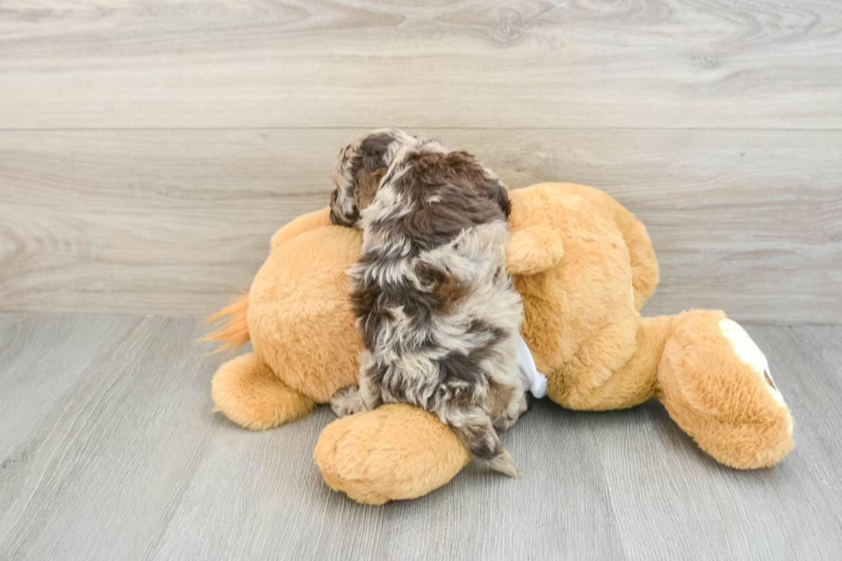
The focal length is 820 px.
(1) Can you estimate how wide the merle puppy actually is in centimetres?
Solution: I'd estimate 10.5 cm.
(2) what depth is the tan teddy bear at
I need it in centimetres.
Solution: 59.2 cm, roughly.
